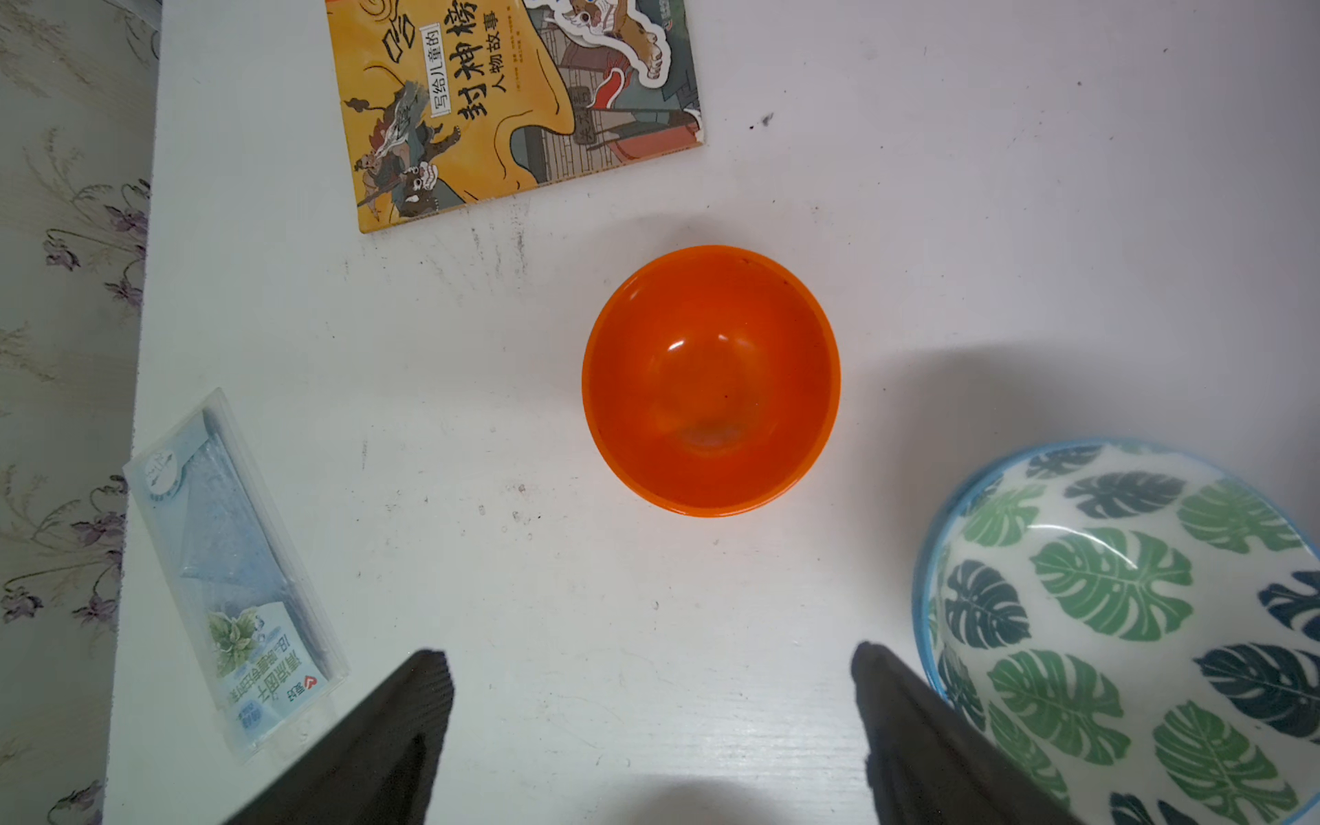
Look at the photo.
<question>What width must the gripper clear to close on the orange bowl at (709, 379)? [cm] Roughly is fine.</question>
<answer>Roughly 11 centimeters.</answer>
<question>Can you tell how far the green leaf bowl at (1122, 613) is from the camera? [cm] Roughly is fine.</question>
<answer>Looks like 19 centimeters.</answer>
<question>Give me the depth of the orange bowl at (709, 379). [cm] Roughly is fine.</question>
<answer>About 25 centimeters.</answer>
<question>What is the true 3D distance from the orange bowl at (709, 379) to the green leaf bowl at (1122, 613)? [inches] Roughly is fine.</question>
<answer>They're about 8 inches apart.</answer>
